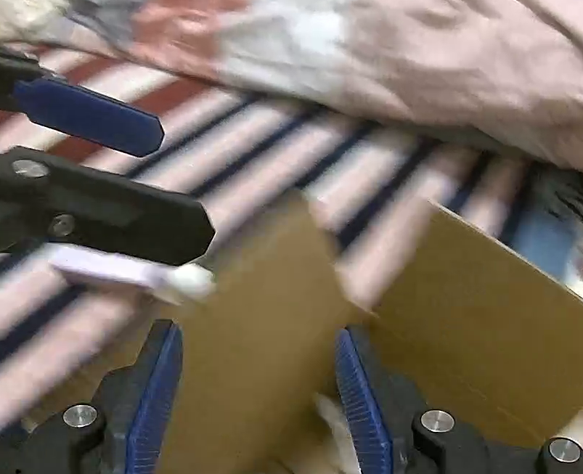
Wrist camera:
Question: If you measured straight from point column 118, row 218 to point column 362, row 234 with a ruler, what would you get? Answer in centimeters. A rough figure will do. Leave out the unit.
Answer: 32

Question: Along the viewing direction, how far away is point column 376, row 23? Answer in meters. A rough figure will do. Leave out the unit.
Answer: 0.45

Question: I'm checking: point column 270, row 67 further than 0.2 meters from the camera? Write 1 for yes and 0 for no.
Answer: 1

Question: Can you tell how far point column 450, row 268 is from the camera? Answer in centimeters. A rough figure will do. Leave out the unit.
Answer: 19

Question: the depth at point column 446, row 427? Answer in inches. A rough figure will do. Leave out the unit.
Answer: 3

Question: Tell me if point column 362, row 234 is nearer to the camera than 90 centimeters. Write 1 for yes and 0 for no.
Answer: 1

